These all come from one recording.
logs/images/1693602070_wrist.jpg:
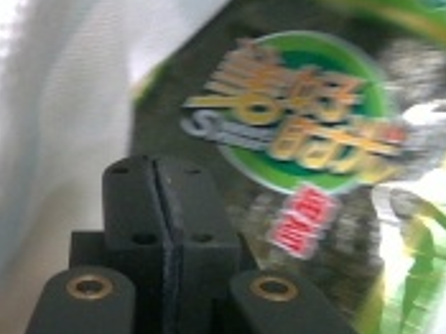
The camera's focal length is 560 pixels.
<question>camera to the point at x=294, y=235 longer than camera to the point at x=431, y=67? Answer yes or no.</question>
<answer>no</answer>
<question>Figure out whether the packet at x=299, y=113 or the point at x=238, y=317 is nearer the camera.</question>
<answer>the point at x=238, y=317</answer>
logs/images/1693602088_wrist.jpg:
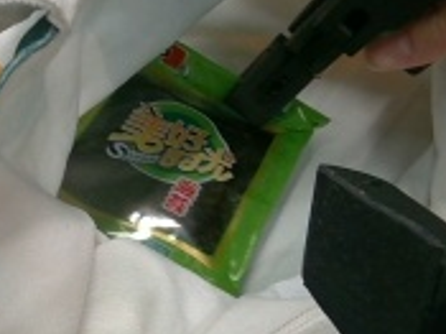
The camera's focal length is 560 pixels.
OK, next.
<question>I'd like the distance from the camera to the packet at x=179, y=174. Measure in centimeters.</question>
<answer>about 25 centimeters</answer>
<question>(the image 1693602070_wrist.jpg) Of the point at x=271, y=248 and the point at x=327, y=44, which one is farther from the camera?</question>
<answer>the point at x=327, y=44</answer>
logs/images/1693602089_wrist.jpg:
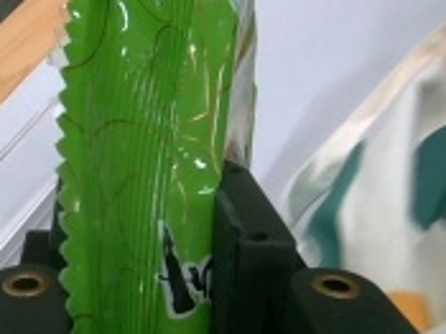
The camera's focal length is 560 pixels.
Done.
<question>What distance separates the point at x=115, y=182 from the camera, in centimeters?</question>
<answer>about 9 centimeters</answer>
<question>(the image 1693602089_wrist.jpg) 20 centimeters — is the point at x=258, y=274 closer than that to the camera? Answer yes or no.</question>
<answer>yes</answer>
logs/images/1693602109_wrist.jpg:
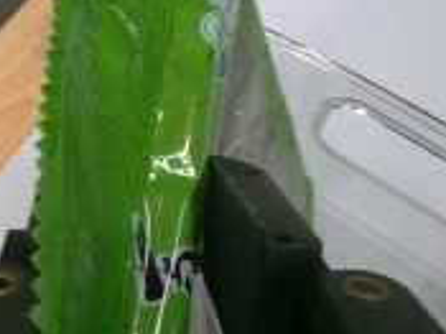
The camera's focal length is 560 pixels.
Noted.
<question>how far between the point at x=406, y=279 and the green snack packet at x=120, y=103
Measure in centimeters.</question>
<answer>about 16 centimeters</answer>
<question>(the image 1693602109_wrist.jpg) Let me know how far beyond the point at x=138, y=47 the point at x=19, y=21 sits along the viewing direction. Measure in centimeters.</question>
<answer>about 19 centimeters</answer>
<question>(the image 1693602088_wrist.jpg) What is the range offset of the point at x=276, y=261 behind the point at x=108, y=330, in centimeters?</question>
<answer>about 8 centimeters</answer>
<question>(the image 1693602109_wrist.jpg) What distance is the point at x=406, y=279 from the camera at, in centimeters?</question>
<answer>about 22 centimeters</answer>
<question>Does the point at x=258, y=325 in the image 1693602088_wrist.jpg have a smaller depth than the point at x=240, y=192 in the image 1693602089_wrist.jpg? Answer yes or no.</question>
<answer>no</answer>
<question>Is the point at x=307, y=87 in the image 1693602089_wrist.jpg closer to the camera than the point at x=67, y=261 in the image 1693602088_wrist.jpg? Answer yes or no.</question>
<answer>no</answer>
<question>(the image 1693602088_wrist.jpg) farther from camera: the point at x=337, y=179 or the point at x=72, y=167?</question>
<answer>the point at x=72, y=167</answer>
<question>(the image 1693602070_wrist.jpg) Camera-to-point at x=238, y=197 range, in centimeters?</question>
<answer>about 15 centimeters</answer>
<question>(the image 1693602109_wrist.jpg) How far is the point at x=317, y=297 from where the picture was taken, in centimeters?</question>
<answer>about 8 centimeters</answer>
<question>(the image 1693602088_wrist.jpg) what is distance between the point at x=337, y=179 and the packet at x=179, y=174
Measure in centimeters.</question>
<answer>about 15 centimeters</answer>
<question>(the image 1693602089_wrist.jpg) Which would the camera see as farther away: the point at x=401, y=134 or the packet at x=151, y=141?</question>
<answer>the point at x=401, y=134</answer>
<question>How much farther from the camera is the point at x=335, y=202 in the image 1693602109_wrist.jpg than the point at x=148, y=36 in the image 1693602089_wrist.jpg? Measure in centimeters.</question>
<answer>14 centimeters</answer>
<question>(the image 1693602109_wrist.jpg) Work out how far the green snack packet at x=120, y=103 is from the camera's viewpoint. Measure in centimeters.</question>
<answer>about 9 centimeters</answer>
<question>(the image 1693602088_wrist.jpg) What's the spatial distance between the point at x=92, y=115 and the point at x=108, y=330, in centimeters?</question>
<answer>about 12 centimeters</answer>
